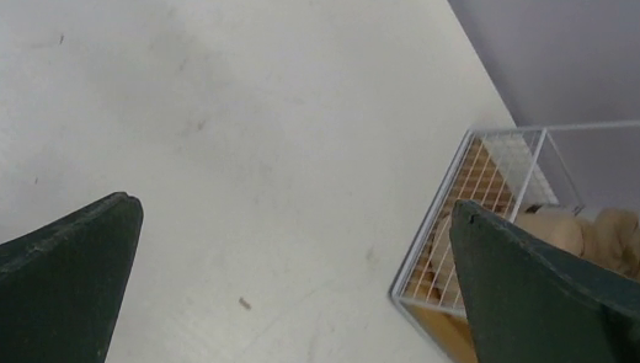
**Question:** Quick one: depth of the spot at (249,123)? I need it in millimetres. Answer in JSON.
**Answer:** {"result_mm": 365}

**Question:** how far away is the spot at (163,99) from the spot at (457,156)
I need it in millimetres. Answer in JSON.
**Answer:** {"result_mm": 321}

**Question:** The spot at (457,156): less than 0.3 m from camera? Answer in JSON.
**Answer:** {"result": false}

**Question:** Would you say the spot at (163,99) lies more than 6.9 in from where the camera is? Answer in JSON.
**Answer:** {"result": true}

